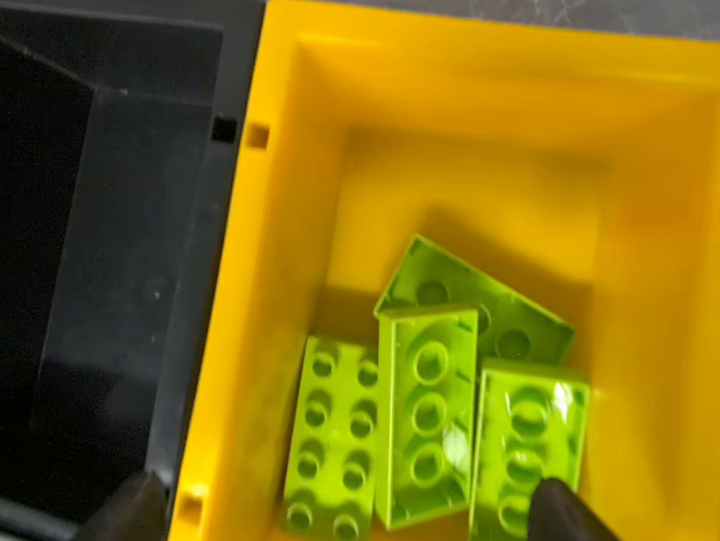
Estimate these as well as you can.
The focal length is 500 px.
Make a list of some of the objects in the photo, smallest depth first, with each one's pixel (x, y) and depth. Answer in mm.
- green toy brick: [428, 357], 158 mm
- green toy brick: [511, 326], 173 mm

